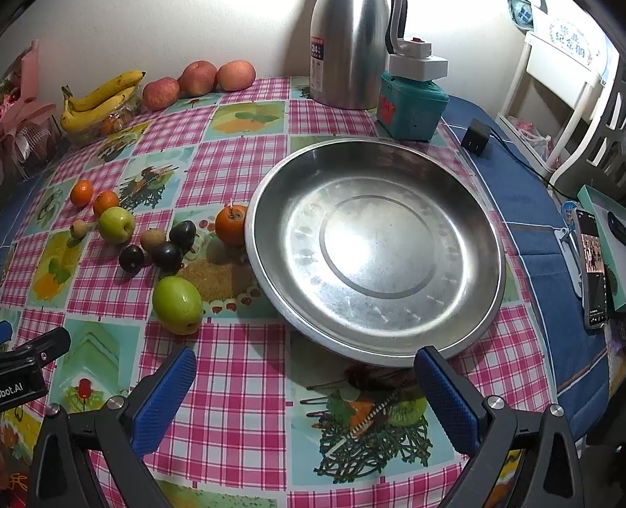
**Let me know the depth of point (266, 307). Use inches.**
approximately 7.8 inches

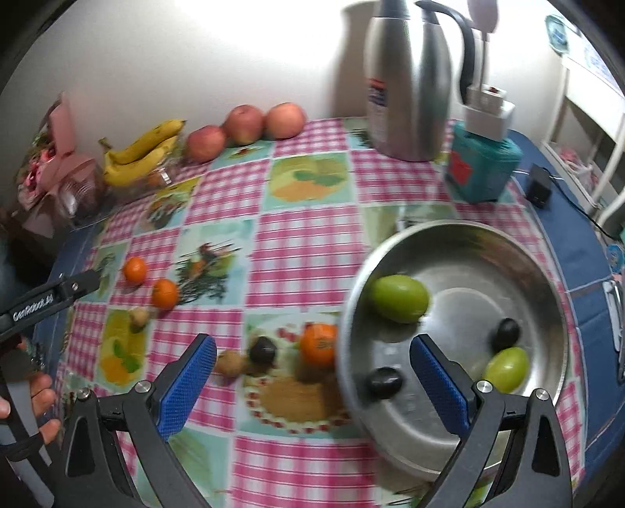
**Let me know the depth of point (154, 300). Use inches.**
approximately 9.0 inches

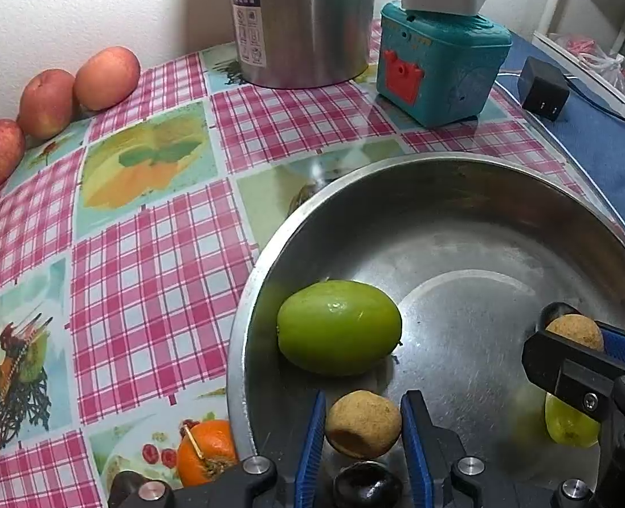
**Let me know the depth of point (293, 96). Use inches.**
approximately 11.0 inches

